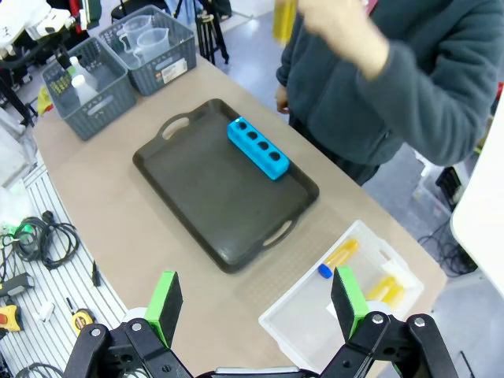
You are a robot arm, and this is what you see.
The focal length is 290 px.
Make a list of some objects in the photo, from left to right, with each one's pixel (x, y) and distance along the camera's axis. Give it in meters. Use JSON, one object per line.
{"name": "black cable", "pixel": [31, 241], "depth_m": 0.726}
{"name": "white plastic bottle", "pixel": [78, 69], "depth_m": 0.692}
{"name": "yellow tape measure", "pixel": [82, 317], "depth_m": 0.621}
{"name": "white plastic bottle", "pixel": [84, 91], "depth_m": 0.665}
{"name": "gray plastic basket", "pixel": [116, 95], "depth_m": 0.685}
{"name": "gray plastic basket", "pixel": [148, 78], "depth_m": 0.725}
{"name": "black tripod", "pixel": [210, 37], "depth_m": 1.533}
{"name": "dark brown serving tray", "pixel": [225, 201], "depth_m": 0.651}
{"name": "blue tube rack", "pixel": [267, 157], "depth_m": 0.635}
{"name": "white plastic tray", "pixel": [309, 335], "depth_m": 0.539}
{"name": "black cable", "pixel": [452, 256], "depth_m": 1.463}

